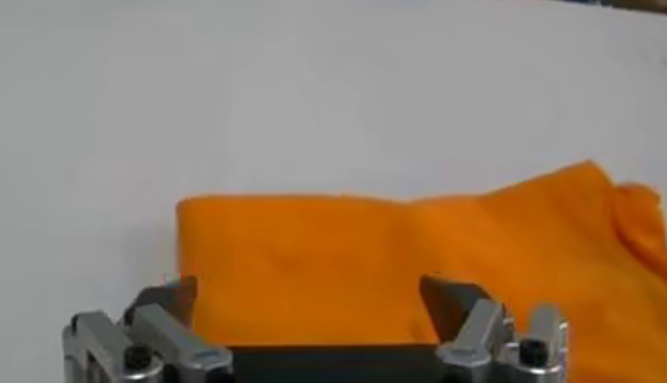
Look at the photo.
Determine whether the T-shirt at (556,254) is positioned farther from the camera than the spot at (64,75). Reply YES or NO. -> NO
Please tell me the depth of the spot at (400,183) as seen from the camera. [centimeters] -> I'd say 37.7 cm.
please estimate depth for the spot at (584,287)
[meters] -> 0.296 m or so.
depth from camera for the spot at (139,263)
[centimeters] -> I'd estimate 27.3 cm.
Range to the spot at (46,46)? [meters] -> I'd estimate 0.386 m.
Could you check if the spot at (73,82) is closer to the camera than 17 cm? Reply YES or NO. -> NO
